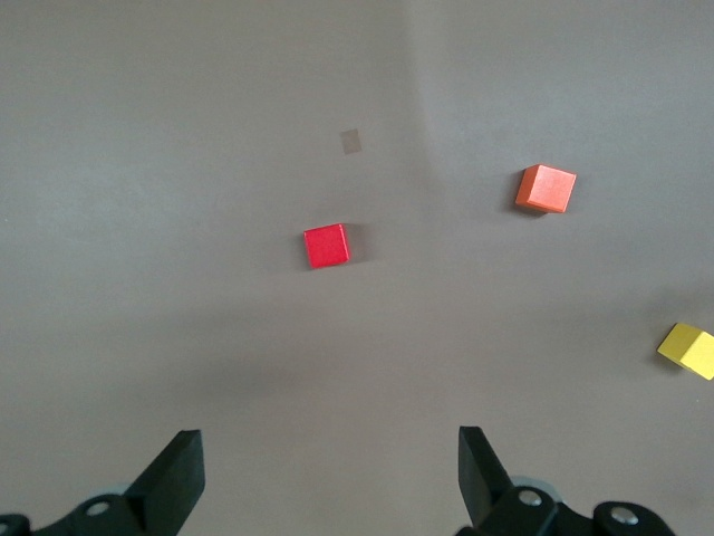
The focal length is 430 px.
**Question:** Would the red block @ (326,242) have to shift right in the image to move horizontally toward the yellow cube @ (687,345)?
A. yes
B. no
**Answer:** A.

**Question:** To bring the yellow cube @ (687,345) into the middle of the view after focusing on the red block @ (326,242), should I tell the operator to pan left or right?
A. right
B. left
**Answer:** A.

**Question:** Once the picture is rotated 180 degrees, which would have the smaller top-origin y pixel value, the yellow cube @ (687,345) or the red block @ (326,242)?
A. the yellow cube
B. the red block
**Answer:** A.

